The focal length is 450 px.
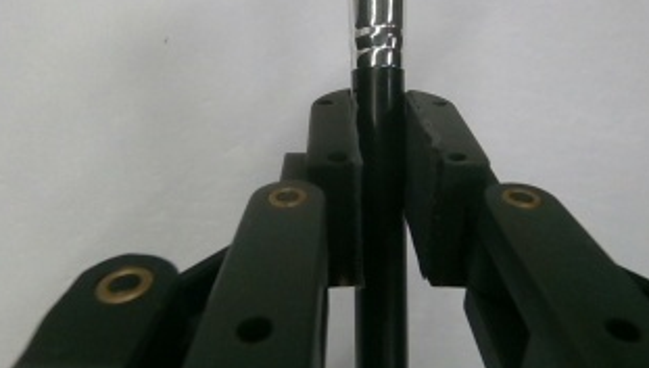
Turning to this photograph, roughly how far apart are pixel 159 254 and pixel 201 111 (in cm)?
5.6

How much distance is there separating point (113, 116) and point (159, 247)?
5.6 centimetres

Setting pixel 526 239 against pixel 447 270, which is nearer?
pixel 526 239

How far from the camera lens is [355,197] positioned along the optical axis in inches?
3.29

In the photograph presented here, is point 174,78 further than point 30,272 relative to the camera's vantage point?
Yes

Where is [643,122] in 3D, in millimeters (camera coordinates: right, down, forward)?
(134, -26, 180)

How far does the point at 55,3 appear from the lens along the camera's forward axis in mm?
195

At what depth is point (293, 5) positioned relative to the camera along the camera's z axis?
196 millimetres

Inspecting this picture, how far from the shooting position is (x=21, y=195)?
16.9 centimetres

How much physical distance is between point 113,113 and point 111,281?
0.132 metres

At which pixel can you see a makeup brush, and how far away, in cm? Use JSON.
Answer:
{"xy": [376, 182], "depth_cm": 9.9}

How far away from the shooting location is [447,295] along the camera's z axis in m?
0.159

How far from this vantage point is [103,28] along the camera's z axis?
0.629 feet

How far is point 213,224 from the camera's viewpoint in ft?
0.546

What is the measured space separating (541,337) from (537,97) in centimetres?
15.1

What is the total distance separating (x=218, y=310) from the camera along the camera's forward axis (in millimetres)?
57

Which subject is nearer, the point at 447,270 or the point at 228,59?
the point at 447,270

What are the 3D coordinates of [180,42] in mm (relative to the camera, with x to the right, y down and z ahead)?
(-59, -58, 190)
